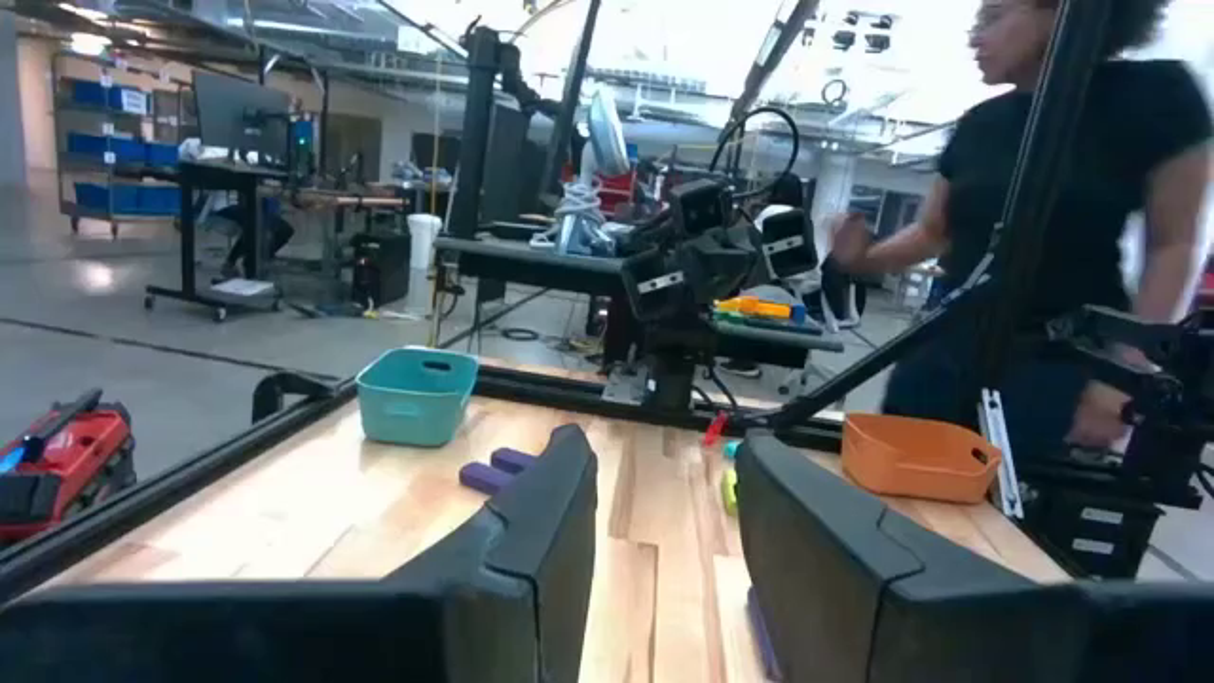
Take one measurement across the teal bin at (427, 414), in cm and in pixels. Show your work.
True size ≈ 10.6 cm
Edges: (359, 396), (469, 396)
Apparent size = 469 - 359 = 110 px
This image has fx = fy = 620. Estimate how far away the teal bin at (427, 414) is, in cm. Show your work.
Depth = focal length * true size / apparent size = 620 * 10.6 / 110 = 59.7 cm
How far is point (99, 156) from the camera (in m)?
4.20
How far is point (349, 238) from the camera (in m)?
4.40
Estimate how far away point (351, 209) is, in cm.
419.9
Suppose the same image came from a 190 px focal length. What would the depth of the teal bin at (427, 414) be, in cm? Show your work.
Depth = focal length * true size / apparent size = 190 * 10.6 / 110 = 18.3 cm
